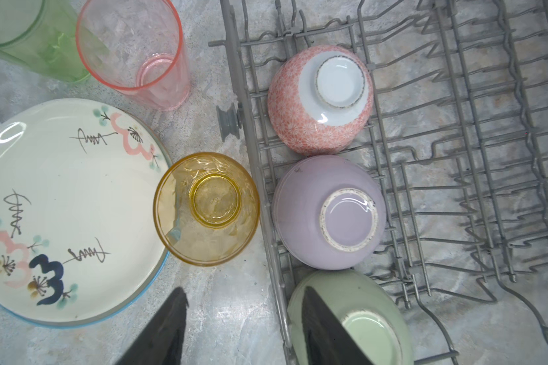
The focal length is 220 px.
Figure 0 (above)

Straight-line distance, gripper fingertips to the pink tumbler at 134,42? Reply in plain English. 289 millimeters in a straight line.
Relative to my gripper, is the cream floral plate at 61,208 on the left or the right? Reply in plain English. The cream floral plate at 61,208? left.
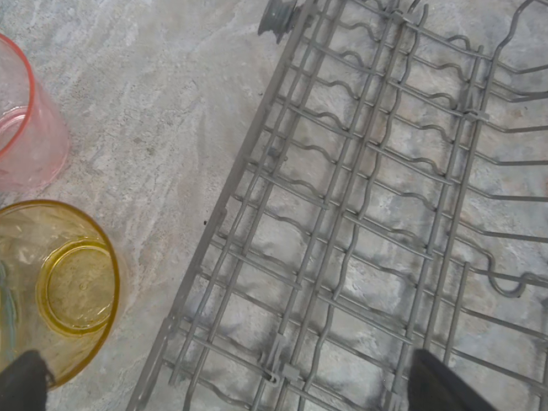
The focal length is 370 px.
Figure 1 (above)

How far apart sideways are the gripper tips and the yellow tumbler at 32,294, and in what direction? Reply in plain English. It's 129 millimeters to the left.
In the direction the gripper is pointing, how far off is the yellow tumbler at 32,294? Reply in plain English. I'd say 126 millimeters.
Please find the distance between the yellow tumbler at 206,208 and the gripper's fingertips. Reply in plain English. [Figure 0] roughly 171 millimeters
